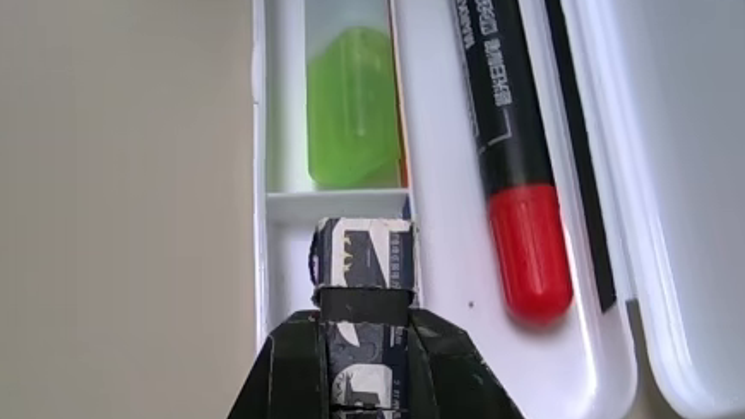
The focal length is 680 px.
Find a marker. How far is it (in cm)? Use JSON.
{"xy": [514, 163], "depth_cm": 16.9}
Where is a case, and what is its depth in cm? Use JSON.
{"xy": [720, 65], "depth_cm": 14.4}
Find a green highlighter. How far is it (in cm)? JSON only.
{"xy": [355, 146], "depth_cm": 16.9}
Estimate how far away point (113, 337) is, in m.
0.168
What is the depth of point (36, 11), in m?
0.200
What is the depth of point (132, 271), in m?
0.174
